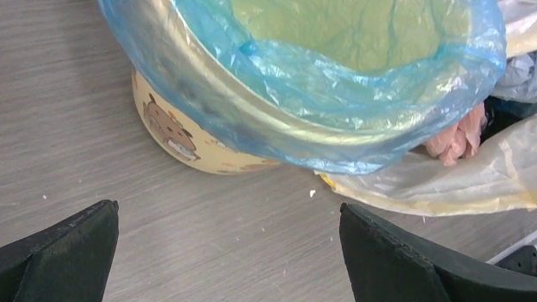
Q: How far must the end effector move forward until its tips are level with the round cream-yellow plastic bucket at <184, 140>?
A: 15.5 cm or so.
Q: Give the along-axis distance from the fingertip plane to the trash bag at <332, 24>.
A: Something like 26.2 cm.
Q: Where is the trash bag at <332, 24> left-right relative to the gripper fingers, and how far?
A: Around 10.1 cm to the right.
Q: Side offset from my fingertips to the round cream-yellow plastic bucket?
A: Something like 4.3 cm to the left.
